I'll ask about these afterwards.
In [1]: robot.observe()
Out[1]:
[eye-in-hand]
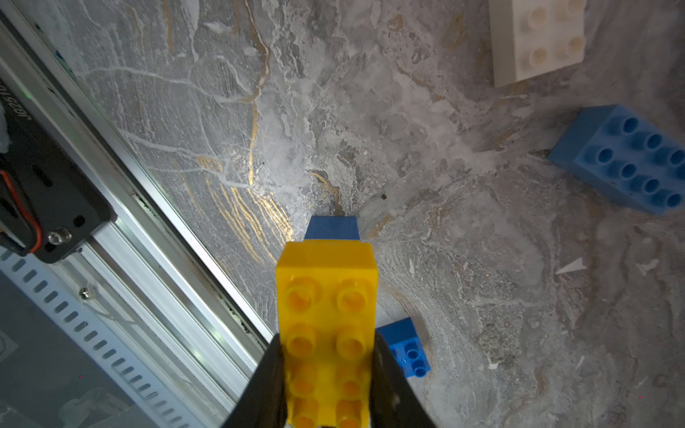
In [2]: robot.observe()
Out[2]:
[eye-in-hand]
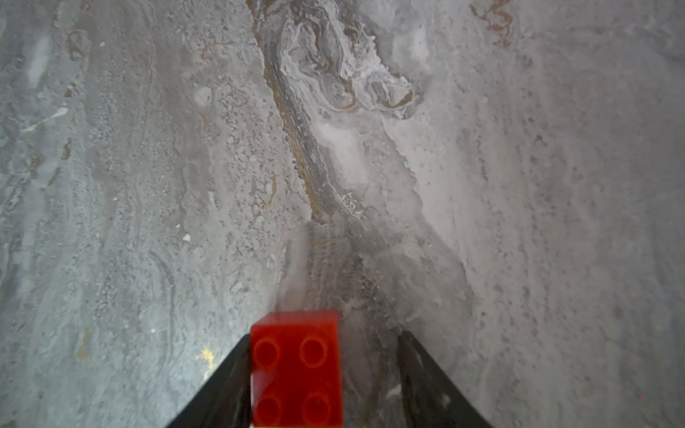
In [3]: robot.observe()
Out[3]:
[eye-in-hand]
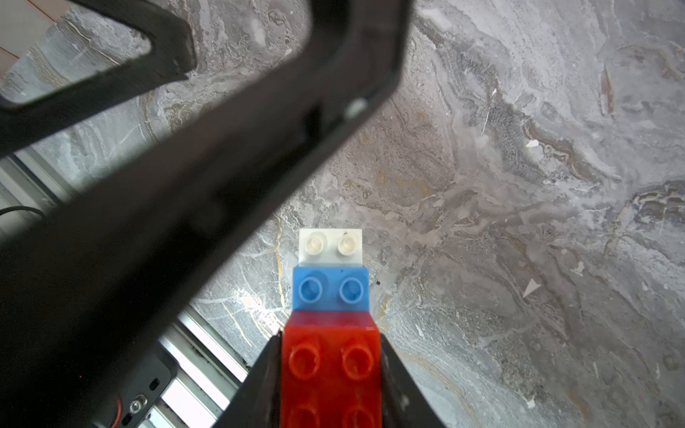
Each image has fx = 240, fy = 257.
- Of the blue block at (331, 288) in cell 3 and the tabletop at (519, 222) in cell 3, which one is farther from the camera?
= tabletop
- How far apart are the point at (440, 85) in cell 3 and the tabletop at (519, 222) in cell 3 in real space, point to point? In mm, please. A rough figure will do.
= 153
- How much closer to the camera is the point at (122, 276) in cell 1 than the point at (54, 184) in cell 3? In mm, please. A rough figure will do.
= 58
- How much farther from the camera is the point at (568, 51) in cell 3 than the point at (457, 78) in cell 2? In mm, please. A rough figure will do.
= 141
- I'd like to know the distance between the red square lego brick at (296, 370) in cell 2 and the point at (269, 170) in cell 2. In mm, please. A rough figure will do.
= 80
